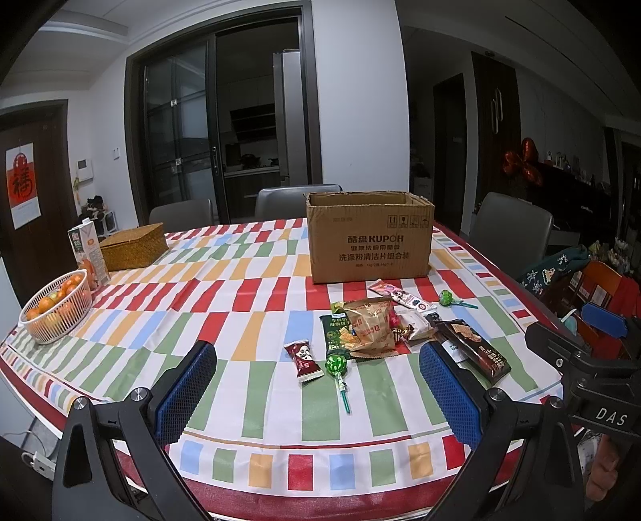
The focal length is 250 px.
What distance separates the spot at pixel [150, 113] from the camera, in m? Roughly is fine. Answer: 1.35 m
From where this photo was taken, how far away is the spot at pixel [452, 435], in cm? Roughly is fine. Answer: 18 cm
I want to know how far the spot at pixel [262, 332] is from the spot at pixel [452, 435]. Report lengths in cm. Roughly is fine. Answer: 29 cm
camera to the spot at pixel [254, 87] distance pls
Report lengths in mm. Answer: 2802 mm
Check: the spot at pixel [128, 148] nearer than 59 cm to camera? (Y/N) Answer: N
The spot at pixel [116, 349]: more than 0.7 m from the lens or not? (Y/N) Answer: N
